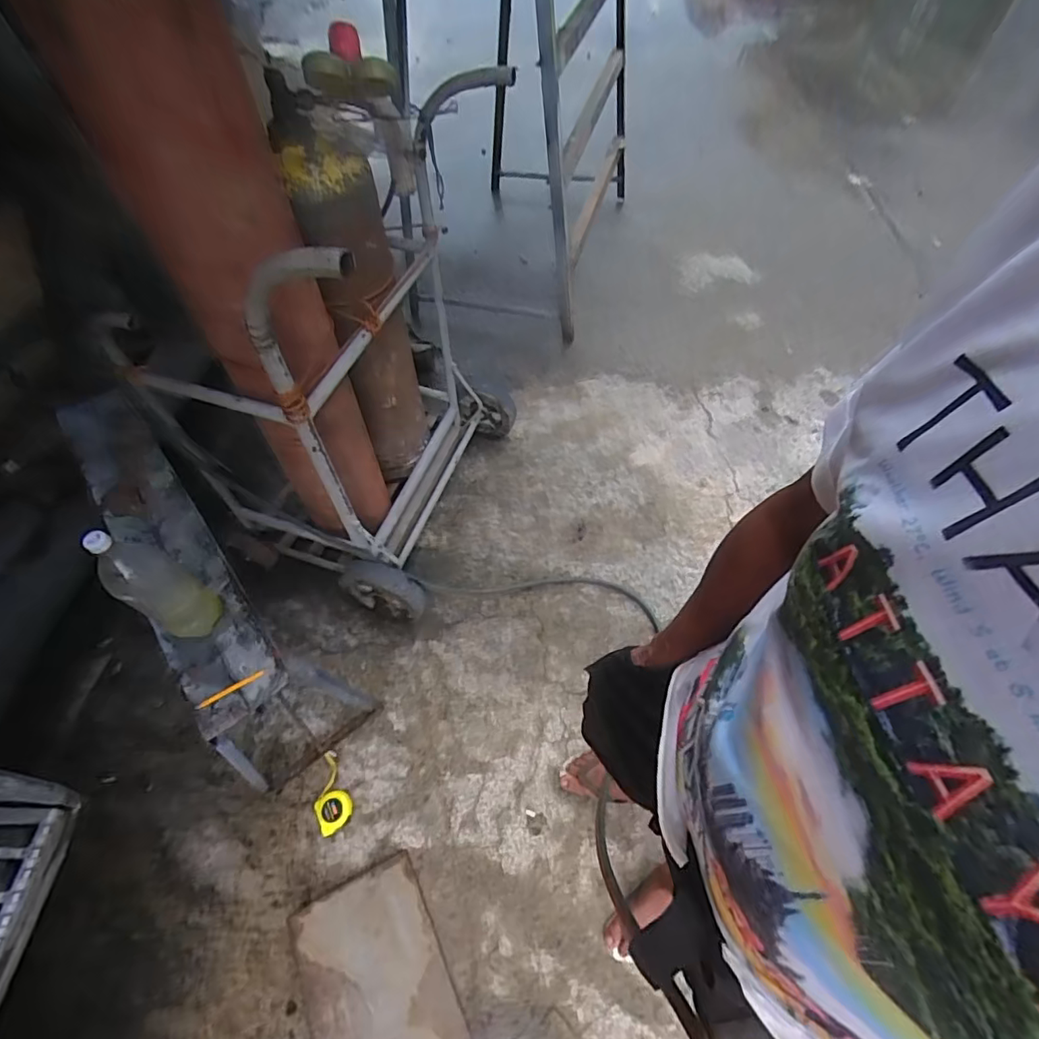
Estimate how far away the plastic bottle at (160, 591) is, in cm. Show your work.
Opposite edges: (83, 537), (215, 626)
Physical size across the view ≈ 26.8 cm
Size in the image = √((215 − 83)² + (626 − 537)²) = 159 px
Focal length ≈ 520 px
Distance from the camera = focal length × physical size ÷ size in the image = 520 × 26.8 ÷ 159 = 87.6 cm
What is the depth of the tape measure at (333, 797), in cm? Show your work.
Opposite edges: (324, 754), (345, 826)
Physical size across the view ≈ 17.4 cm
Size in the image = √((345 − 324)² + (826 − 754)²) = 75 px
Distance from the camera = focal length × physical size ÷ size in the image = 520 × 17.4 ÷ 75 = 120.6 cm
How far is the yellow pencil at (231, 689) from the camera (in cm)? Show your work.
Opposite edges: (195, 709), (267, 671)
Physical size across the view ≈ 14.3 cm
Size in the image = √((267 − 195)² + (709 − 671)²) = 81 px
Distance from the camera = focal length × physical size ÷ size in the image = 520 × 14.3 ÷ 81 = 91.8 cm
